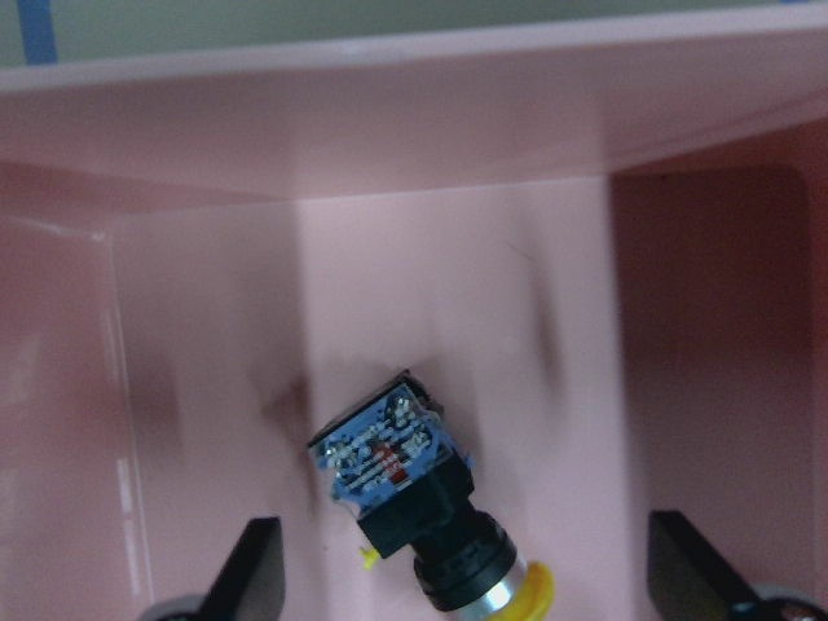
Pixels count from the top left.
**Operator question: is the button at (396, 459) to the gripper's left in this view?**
yep

